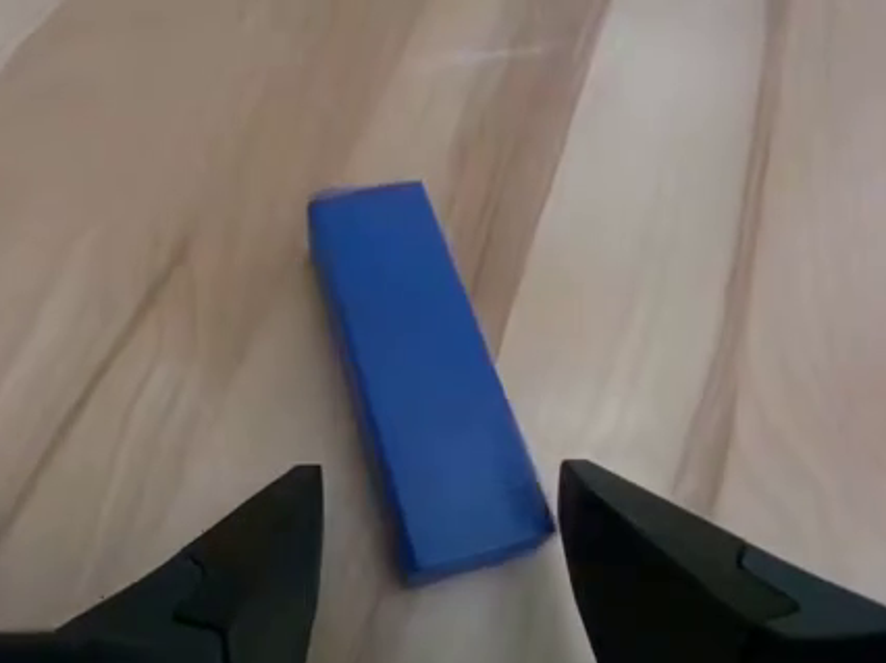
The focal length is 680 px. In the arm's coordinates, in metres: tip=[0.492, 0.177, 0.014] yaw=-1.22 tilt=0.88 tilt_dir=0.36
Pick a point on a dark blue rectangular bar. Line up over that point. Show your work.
Dark blue rectangular bar: at (425, 381)
Going straight down, the gripper lands at: (440, 493)
Gap right in the picture ≈ -0.003 m
Gap up in the picture ≈ 0.019 m
Picture right, in the arm's axes = (cos(yaw), sin(yaw)) = (cos(-1.22), sin(-1.22)) = (0.344, -0.939)
Picture up, in the arm's axes = (-sin(yaw), cos(yaw)) = (0.939, 0.344)
Move = gap right × picture right + gap up × picture up = -0.003 × (0.344, -0.939) + 0.019 × (0.939, 0.344) = (0.017, 0.009) m
New position = tip + move = (0.492, 0.177) + (0.017, 0.009) = (0.509, 0.186) m
Length of the move = √(0.017² + 0.009²) = 0.019 m
Already lined up (within 0.02 m)? 0.019 < 0.02, so yes
